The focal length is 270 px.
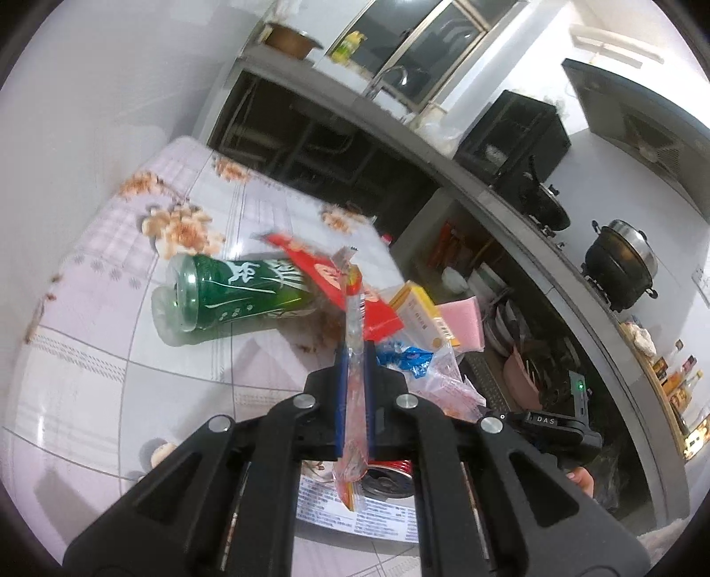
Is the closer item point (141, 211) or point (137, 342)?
point (137, 342)

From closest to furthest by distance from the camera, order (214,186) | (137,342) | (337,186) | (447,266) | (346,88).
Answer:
(137,342)
(214,186)
(346,88)
(447,266)
(337,186)

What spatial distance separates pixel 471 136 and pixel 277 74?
1099 millimetres

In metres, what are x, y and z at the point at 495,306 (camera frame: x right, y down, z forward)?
(0.550, 0.092, 0.984)

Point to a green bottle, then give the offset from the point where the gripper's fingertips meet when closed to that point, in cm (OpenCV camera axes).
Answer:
(231, 292), offset (-10.2, -2.8, 7.6)

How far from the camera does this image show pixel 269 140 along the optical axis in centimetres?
126.7

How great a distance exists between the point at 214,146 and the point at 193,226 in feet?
3.382

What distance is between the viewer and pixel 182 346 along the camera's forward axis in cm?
20.8

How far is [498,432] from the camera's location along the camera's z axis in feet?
0.216

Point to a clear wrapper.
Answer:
(355,320)

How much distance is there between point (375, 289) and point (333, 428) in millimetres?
428

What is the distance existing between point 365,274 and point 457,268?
83.5 centimetres

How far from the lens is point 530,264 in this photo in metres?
0.709

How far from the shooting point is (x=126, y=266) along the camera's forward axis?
0.679 feet

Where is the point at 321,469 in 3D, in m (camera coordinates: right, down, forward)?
(-0.031, 0.167, 0.203)

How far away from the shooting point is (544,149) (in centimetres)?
99.9

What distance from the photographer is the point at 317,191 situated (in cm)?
141.2

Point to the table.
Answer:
(89, 377)

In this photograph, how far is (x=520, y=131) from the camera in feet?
3.350

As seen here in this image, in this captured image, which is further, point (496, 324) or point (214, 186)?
point (496, 324)
